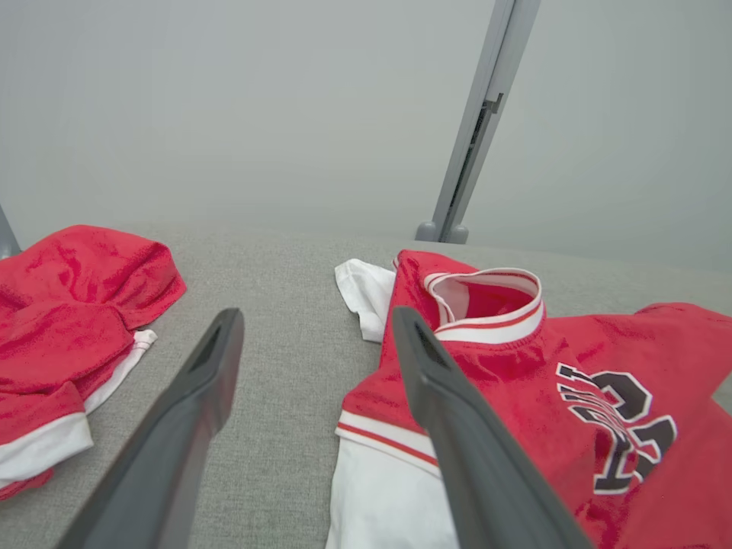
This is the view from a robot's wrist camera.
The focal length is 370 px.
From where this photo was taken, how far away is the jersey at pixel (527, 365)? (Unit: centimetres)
Around 25.0 centimetres.
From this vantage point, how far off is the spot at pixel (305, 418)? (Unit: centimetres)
Maybe 24.5 centimetres.
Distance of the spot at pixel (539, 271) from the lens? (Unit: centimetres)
About 46.3 centimetres from the camera.
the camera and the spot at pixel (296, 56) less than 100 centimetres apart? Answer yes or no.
Yes
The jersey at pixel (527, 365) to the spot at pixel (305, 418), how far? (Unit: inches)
I'd say 5.9 inches.
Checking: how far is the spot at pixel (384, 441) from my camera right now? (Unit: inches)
Roughly 8.4 inches from the viewpoint.
